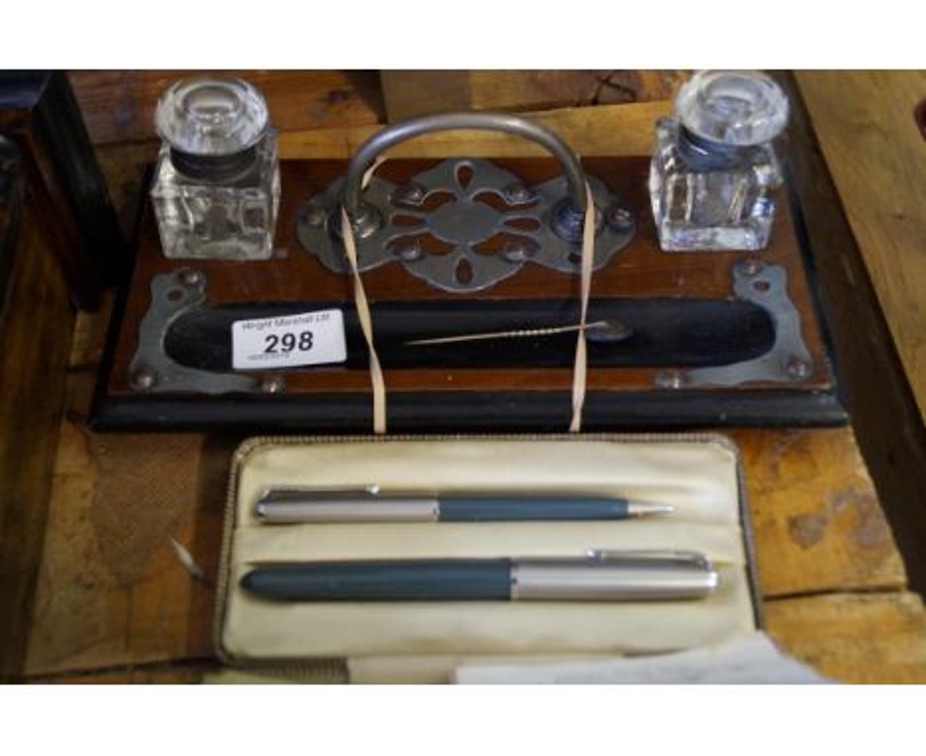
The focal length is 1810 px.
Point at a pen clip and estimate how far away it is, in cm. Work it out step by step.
Pixel: (649, 557)
Opposite edges: (586, 553), (709, 561)
Span in the image = sqrt((709 - 586)^2 + (561 - 553)^2) = 123 px
Physical span ≈ 3.6 cm
Depth = focal length * physical span / span in the image = 1810 * 3.6 / 123 = 53.0 cm
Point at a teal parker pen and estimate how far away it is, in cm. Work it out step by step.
Pixel: (491, 578)
Opposite edges: (242, 582), (717, 574)
Span in the image = sqrt((717 - 242)^2 + (582 - 574)^2) = 475 px
Physical span ≈ 13.6 cm
Depth = focal length * physical span / span in the image = 1810 * 13.6 / 475 = 51.8 cm
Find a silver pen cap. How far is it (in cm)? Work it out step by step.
Pixel: (614, 576)
Opposite edges: (511, 580), (719, 574)
Span in the image = sqrt((719 - 511)^2 + (580 - 574)^2) = 208 px
Physical span ≈ 5.9 cm
Depth = focal length * physical span / span in the image = 1810 * 5.9 / 208 = 51.3 cm
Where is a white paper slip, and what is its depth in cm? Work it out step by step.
Pixel: (659, 669)
Opposite edges: (454, 677), (830, 681)
Span in the image = sqrt((830 - 454)^2 + (681 - 677)^2) = 376 px
Physical span ≈ 10.4 cm
Depth = focal length * physical span / span in the image = 1810 * 10.4 / 376 = 50.1 cm
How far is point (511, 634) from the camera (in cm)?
51.4
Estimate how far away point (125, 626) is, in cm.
52.8
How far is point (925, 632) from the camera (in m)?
0.53
